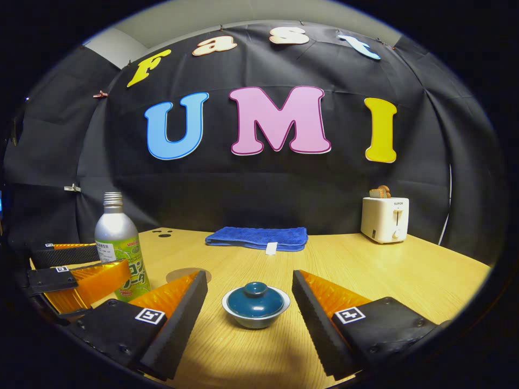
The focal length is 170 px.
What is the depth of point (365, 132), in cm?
52.1
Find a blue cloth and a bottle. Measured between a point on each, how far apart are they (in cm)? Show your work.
Blue cloth: at (252, 238), depth ≈ 60.3 cm
Bottle: at (117, 242), depth ≈ 15.0 cm
Gap across the image ≈ 19.0 cm
Depth gap = 60.3 − 15.0 = 45.3 cm
Total distance = √(gap across the image² + depth gap²) = √(19.0² + 45.3²) = 49.1 cm
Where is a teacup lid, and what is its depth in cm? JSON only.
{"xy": [254, 301], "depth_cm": 15.7}
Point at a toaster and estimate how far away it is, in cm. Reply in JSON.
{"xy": [384, 211], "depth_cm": 43.6}
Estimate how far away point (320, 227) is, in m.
0.682
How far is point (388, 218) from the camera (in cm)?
42.1
